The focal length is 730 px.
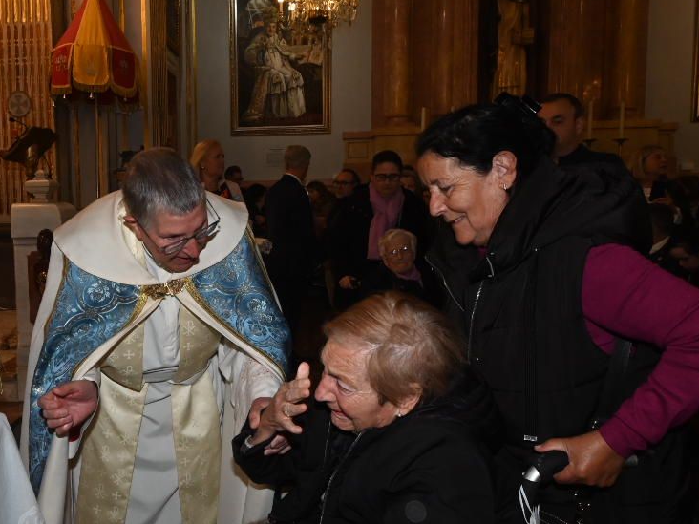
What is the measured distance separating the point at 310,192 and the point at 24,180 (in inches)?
179

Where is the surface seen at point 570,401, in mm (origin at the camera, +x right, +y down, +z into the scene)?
(495, 323, 1812)

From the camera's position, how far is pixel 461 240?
193cm

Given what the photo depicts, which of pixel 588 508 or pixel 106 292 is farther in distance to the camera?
pixel 106 292

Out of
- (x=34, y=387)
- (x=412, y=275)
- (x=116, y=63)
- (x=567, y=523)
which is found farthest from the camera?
(x=116, y=63)

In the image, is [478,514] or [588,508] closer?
[478,514]

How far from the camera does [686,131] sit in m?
12.5

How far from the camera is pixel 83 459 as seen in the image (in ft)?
8.36

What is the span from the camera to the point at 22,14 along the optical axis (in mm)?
7302

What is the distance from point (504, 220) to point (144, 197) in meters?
1.02

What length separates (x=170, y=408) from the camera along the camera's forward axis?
2.64 metres

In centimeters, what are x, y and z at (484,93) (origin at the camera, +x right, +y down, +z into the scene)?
(207, -270, 1228)

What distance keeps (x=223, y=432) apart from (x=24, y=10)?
637cm

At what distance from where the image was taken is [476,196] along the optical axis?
186 cm

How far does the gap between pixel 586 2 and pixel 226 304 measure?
11240mm

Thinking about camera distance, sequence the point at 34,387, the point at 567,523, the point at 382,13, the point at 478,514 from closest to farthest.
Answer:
the point at 478,514 → the point at 567,523 → the point at 34,387 → the point at 382,13

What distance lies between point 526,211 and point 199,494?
164cm

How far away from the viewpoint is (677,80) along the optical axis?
12.5 m

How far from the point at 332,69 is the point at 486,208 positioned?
36.3 feet

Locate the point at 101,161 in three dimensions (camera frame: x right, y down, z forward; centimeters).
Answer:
(-291, -117, 819)

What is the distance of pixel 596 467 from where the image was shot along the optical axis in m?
1.69

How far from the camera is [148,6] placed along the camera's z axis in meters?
8.98
